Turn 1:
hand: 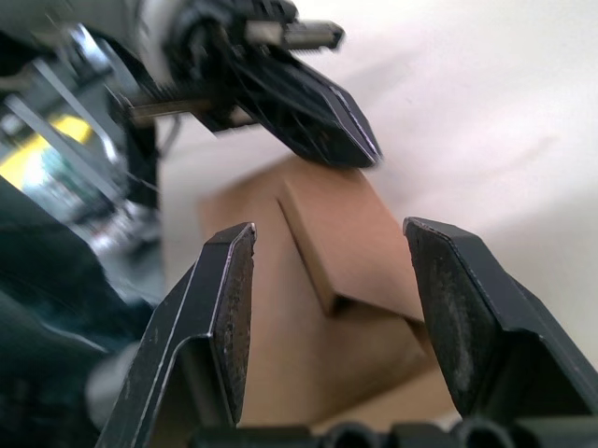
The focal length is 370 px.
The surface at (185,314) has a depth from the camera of 62 millimeters.
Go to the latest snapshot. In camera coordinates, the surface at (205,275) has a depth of 69 millimeters.
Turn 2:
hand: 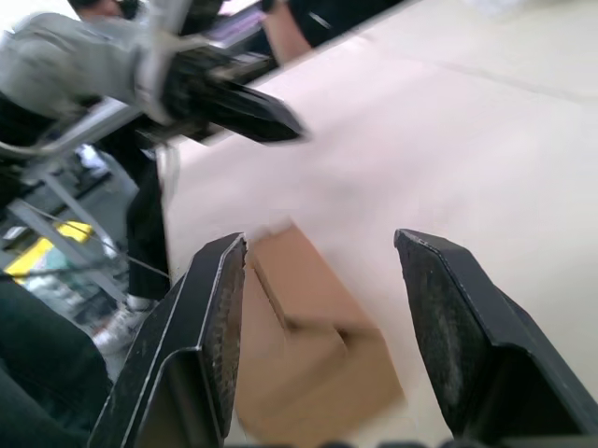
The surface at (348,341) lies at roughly 151 millimeters from the camera.
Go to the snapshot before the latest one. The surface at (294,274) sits 115 millimeters from the camera.
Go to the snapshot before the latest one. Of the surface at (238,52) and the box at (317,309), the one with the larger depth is the surface at (238,52).
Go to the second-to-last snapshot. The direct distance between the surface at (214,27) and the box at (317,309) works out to 117 millimeters.
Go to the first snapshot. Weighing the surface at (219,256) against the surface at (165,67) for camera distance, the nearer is the surface at (219,256).
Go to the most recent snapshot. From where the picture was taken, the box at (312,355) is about 150 millimeters away.
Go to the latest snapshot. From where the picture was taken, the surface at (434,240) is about 81 millimeters away.
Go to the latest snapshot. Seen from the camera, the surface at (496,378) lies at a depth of 58 millimeters.
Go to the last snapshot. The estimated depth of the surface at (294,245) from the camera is 215 millimeters.
